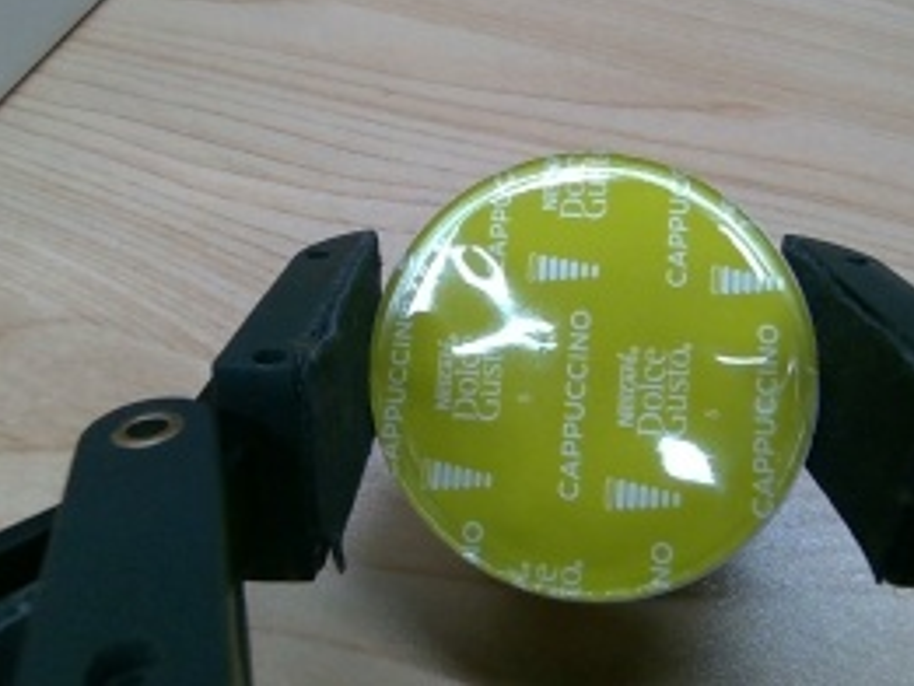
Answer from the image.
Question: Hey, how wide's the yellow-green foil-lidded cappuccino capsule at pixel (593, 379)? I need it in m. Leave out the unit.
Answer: 0.048

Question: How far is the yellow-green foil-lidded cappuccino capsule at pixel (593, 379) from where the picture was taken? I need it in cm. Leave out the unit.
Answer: 8.1

